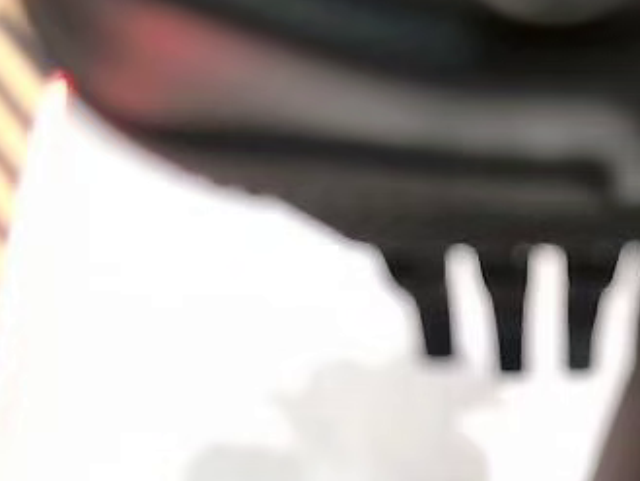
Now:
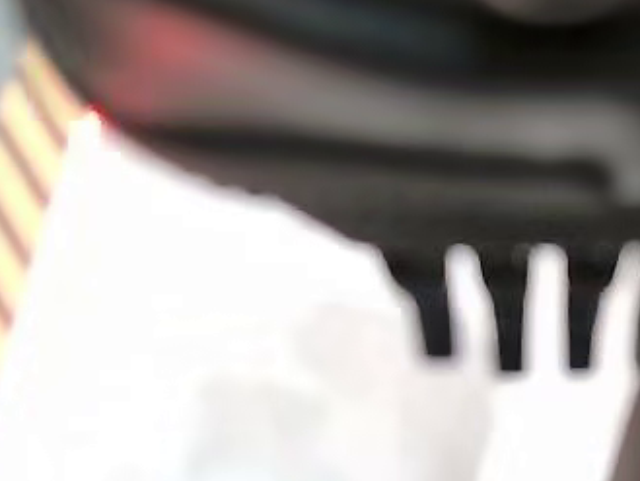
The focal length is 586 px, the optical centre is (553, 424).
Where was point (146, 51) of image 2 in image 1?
on the gripper
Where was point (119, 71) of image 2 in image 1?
on the gripper
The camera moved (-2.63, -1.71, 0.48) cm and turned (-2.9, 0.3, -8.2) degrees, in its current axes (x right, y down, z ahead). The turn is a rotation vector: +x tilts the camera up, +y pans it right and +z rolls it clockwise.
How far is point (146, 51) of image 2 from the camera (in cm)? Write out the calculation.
Match in image 1: it moves with the camera, so can't triangulate
Estimated depth ~ 4.3 cm
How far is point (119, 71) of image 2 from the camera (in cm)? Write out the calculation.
Match in image 1: it moves with the camera, so can't triangulate
Estimated depth ~ 4.4 cm
